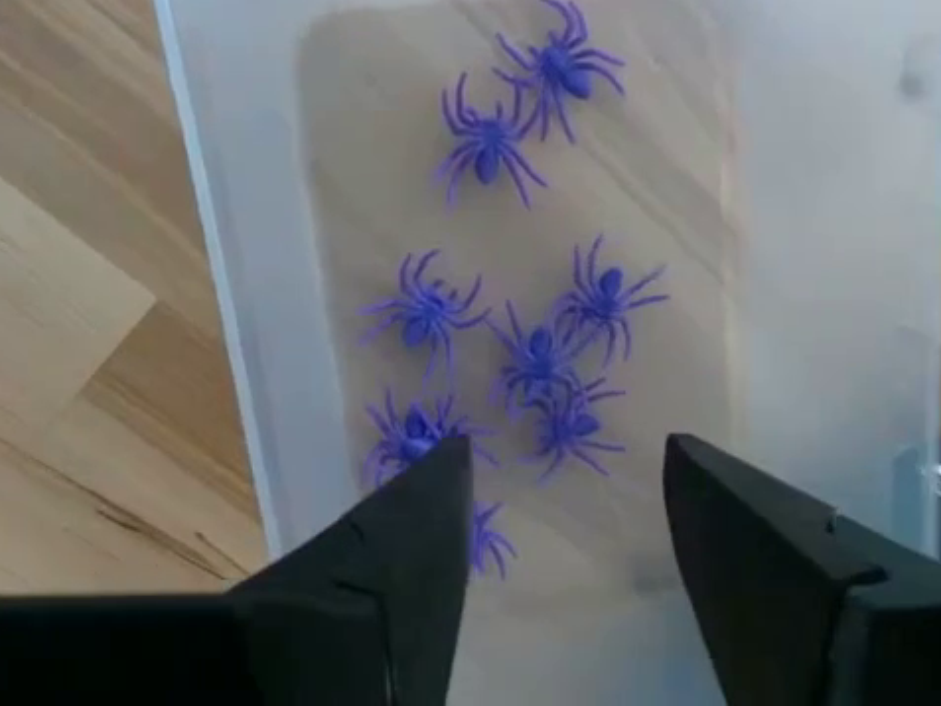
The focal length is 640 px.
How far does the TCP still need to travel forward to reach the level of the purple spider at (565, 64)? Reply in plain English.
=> Projected onto the approach axis, the distance from the fingertips to the purple spider at (565, 64) comes to 8.2 cm.
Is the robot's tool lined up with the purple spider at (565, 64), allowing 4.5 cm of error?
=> No
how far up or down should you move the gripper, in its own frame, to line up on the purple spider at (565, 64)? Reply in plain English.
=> For the arm to point straight at the purple spider at (565, 64), its up/down shift in the gripper frame is 6.7 cm up.
